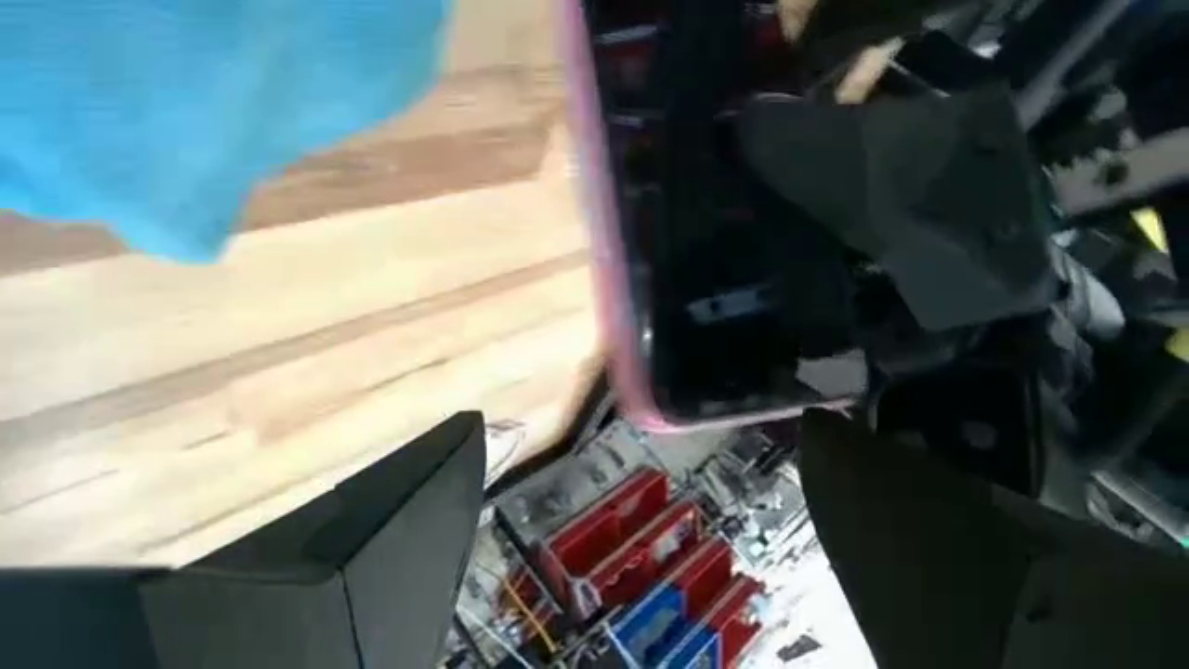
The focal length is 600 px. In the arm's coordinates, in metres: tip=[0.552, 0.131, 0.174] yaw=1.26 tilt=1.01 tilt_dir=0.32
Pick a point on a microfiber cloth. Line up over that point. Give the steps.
Microfiber cloth: at (171, 95)
Spot straight below the gripper: (236, 15)
Error right in the picture ~ -0.026 m
Error up in the picture ~ -0.011 m
Picture right, in the arm's axes = (cos(yaw), sin(yaw)) = (cos(1.26), sin(1.26)) = (0.306, 0.952)
Picture up, in the arm's axes = (-sin(yaw), cos(yaw)) = (-0.952, 0.306)
Move = error right * picture right + error up * picture up = -0.026 * (0.306, 0.952) + (-0.011) * (-0.952, 0.306) = (0.003, -0.028) m
New position = tip + move = (0.552, 0.131) + (0.003, -0.028) = (0.555, 0.103) m
Distance to move = sqrt(0.003**2 + (-0.028)**2) = 0.028 m
Lined up to begin with (within 0.02 m)? 0.028 >= 0.02, so no
